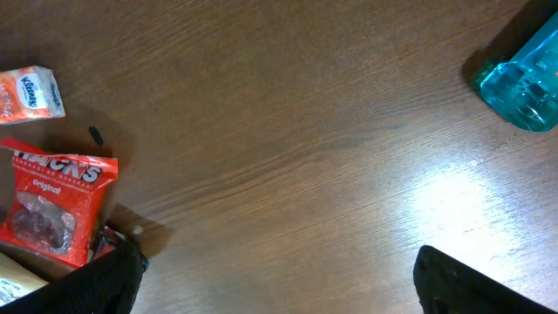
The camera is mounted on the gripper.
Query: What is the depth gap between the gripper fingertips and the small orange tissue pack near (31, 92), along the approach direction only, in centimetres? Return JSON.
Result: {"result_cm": 21.9}
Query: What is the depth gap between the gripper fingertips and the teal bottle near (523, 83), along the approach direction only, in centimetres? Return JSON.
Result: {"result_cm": 20.3}
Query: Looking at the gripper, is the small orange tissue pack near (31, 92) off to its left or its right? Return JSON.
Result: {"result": "left"}
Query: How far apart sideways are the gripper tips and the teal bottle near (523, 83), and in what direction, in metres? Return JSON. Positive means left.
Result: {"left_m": -0.235}
